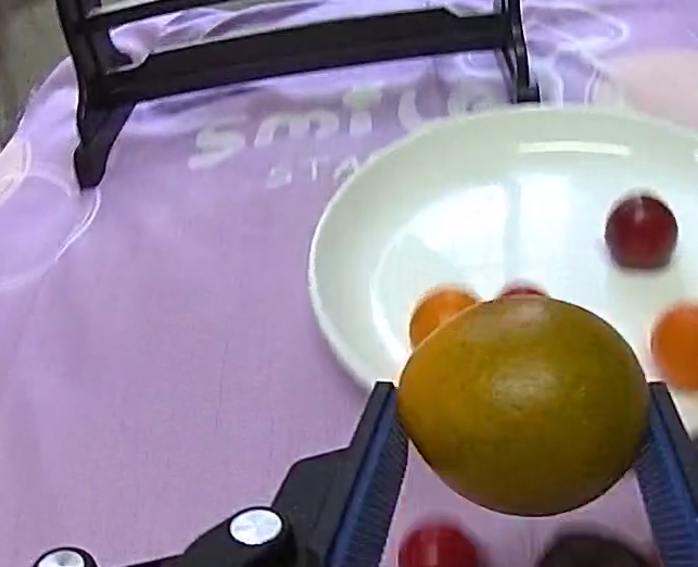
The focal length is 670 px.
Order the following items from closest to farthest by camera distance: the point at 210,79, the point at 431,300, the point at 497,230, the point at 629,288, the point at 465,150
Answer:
the point at 431,300 < the point at 629,288 < the point at 497,230 < the point at 465,150 < the point at 210,79

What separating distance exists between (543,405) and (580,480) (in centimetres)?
1.4

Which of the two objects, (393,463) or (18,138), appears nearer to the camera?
(393,463)

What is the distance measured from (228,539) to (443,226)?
1.019 ft

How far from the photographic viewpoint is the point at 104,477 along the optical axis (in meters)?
0.30

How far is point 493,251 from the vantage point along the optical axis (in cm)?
35.8

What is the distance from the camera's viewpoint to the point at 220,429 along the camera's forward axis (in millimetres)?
312

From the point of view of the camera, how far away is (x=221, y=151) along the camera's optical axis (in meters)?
0.48

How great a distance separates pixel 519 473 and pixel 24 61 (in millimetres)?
1337

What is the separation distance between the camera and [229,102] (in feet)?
1.75

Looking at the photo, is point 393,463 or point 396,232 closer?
point 393,463

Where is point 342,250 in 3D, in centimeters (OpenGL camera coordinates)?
(-0.4, 1.7, -35.5)

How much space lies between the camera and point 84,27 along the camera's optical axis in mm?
483

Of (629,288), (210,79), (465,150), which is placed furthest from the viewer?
(210,79)

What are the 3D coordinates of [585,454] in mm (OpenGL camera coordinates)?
(34, -26, -93)

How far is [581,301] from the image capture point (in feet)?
1.05

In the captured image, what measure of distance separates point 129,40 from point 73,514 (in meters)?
0.50

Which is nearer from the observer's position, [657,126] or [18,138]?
[657,126]

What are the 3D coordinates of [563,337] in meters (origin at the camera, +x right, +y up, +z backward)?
(0.033, -0.008, -0.098)

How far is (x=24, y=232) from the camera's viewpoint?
45.1 cm

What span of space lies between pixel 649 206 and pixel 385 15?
274 millimetres

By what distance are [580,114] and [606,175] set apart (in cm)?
4.7

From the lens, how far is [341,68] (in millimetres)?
510
